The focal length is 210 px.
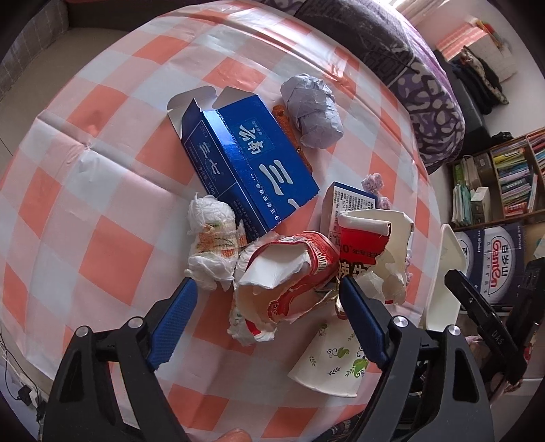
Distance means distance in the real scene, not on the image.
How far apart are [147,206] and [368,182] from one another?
209mm

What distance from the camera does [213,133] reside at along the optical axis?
0.471ft

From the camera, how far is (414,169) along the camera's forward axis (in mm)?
315

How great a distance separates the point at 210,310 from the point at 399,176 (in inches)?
12.68

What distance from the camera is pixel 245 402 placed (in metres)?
0.150

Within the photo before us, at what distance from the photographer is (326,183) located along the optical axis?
0.218 m

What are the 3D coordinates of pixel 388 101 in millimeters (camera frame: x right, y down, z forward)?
(254, -264, 333)

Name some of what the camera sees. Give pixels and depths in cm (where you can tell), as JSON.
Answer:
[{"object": "tissue wad", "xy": [211, 245], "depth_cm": 13.8}, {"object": "blue carton", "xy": [252, 160], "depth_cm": 15.3}, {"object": "crumpled grey paper ball", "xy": [313, 109], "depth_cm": 18.1}, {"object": "torn red noodle cup", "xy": [290, 272], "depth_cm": 11.1}, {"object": "bookshelf", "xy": [504, 180]}, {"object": "checked tablecloth", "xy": [102, 163], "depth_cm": 13.4}]

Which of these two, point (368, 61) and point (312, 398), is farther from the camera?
point (368, 61)

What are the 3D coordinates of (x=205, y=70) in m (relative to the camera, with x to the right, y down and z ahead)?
(-0.071, -0.174, 0.181)

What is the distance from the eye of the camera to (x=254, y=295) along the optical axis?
0.383ft

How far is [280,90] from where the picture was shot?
213mm

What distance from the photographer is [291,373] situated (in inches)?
6.20

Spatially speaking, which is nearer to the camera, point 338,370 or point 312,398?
point 338,370

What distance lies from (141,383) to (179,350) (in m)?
0.119

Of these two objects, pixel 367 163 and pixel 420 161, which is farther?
pixel 420 161

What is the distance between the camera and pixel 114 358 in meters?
0.053

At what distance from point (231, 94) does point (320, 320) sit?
230mm
